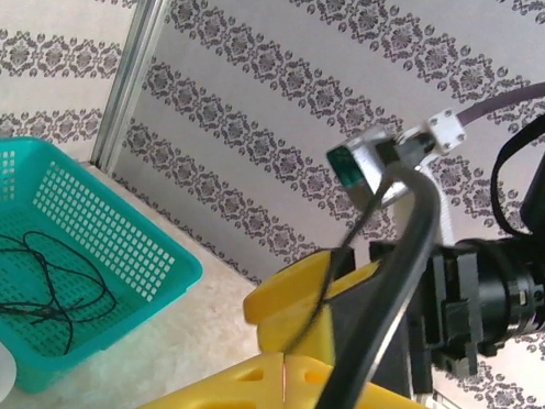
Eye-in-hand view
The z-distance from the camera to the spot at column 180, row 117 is 0.840 m.
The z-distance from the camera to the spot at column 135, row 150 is 0.904 m.
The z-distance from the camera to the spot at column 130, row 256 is 0.622 m.
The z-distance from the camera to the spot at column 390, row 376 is 0.174 m.
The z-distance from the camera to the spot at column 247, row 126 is 0.789 m.
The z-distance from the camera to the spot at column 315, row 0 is 0.684 m.
